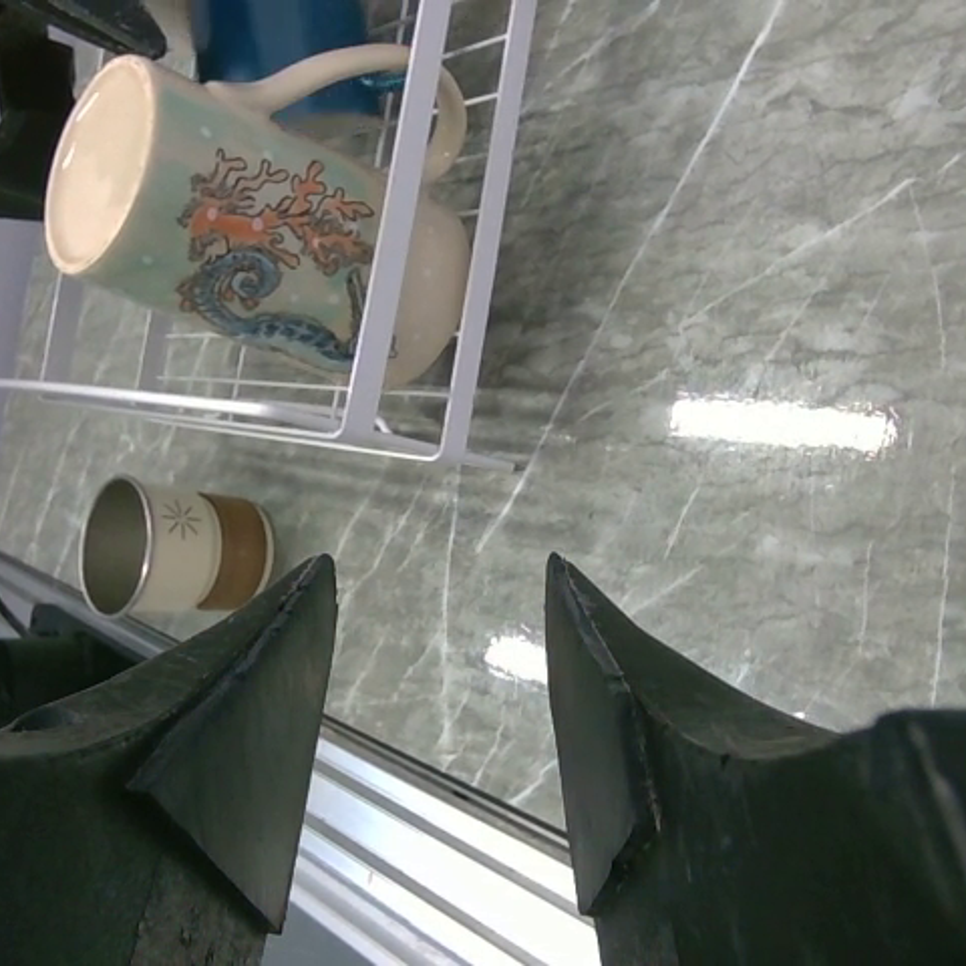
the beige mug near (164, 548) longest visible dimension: 10.7 cm
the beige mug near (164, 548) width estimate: 6.6 cm
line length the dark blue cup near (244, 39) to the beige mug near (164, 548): 24.2 cm
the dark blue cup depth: 31.0 cm
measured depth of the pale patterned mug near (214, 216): 25.0 cm
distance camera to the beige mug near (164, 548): 40.8 cm
